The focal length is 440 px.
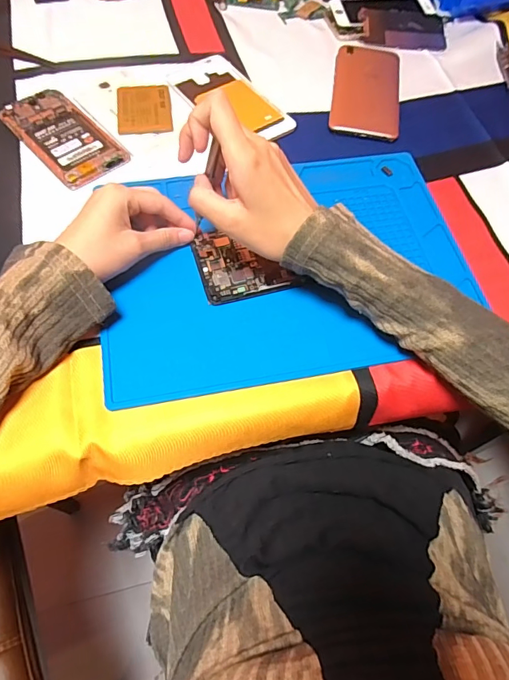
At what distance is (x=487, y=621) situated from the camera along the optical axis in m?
0.30

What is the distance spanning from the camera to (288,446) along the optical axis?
40.6cm

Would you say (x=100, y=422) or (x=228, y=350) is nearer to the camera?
(x=100, y=422)

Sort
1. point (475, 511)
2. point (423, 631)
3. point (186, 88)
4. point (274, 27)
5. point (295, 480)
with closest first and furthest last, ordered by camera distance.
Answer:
point (423, 631)
point (295, 480)
point (475, 511)
point (186, 88)
point (274, 27)

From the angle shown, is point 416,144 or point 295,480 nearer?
point 295,480

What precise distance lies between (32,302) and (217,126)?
172 mm

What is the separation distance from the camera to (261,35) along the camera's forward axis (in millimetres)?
566

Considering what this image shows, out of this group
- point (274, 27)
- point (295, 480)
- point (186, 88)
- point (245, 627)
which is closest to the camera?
point (245, 627)

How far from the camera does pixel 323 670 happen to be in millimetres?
222

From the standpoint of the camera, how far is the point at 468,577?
33.8 centimetres

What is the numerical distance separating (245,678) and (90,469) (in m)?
0.17

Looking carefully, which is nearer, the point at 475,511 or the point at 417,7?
the point at 475,511

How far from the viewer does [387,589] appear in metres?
0.30

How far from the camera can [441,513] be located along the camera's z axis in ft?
1.17

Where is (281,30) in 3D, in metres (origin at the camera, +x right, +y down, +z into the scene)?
(0.034, -0.391, 0.573)

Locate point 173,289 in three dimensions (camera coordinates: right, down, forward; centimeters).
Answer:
(-6.9, -4.2, 37.8)

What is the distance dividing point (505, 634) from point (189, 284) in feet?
1.14

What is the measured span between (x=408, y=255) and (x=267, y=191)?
0.540 ft

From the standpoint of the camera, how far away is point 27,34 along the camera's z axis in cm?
54.7

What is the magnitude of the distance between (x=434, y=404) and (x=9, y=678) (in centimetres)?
55.7

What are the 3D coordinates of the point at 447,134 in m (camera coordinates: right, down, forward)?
(0.210, -0.223, 0.489)

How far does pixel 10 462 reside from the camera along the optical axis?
0.997 feet

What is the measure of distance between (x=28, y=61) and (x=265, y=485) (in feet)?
1.78
